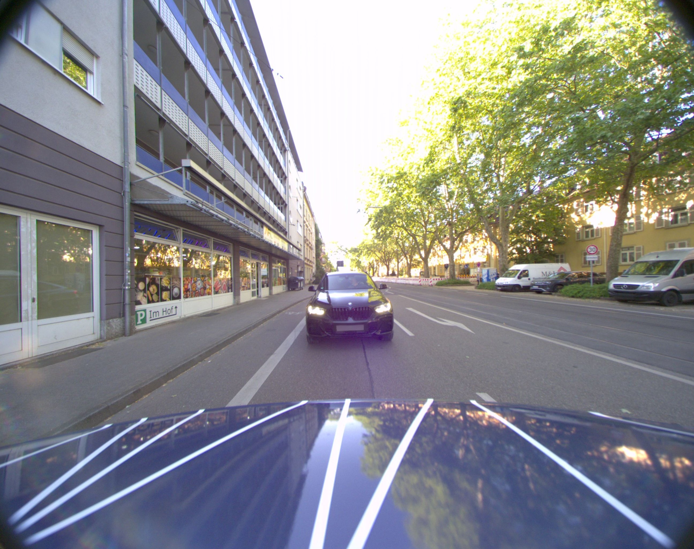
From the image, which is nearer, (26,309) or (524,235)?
(26,309)

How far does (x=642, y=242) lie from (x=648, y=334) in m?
25.7

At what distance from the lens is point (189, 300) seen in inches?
330

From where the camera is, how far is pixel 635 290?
37.3 feet

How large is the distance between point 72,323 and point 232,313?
5674 mm

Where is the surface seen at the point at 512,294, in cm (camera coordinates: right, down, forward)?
(1317, 139, 1962)

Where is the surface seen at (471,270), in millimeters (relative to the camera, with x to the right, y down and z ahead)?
(22399, -1304, 44407)

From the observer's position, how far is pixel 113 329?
5.40 metres

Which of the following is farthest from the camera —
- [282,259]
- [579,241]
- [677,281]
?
[579,241]

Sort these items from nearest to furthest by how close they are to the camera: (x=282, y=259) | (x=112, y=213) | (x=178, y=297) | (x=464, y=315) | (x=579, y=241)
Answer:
(x=112, y=213) → (x=178, y=297) → (x=464, y=315) → (x=282, y=259) → (x=579, y=241)

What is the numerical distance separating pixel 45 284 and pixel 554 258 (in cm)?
3975

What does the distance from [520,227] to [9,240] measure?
3873 centimetres

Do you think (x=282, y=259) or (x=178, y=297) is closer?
(x=178, y=297)

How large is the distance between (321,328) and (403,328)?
357 centimetres

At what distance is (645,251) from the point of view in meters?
22.1

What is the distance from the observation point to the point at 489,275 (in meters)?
28.6

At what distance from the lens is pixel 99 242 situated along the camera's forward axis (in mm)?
5123

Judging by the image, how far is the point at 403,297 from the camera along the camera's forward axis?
17325 millimetres

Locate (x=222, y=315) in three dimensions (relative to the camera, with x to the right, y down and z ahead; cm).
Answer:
(-509, 153, 988)

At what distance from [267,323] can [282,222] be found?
51.8ft

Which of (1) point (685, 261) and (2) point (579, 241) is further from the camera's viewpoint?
(2) point (579, 241)

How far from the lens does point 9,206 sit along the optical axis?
3707mm

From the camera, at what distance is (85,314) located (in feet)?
16.2
